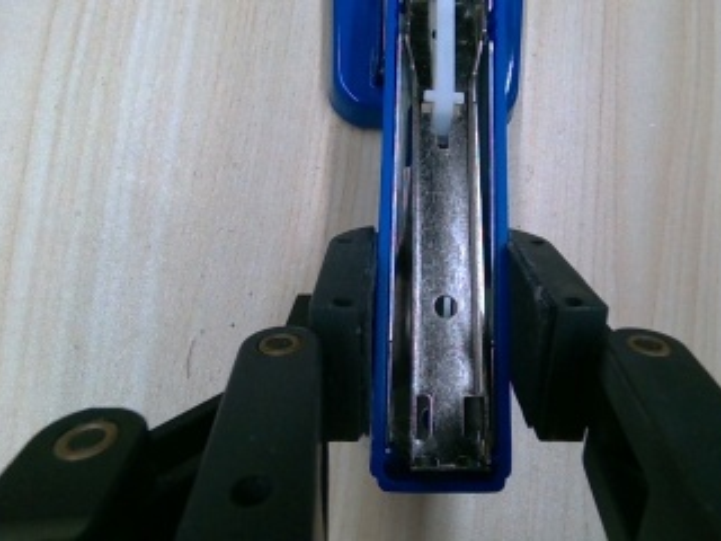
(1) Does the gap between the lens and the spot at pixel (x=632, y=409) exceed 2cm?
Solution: yes
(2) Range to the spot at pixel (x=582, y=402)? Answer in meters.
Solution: 0.073
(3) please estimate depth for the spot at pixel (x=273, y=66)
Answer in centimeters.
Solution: 13.3
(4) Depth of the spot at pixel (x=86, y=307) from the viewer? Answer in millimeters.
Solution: 122
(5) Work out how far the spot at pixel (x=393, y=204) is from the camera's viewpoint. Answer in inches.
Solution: 3.5
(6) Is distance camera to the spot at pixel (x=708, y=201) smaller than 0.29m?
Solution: yes
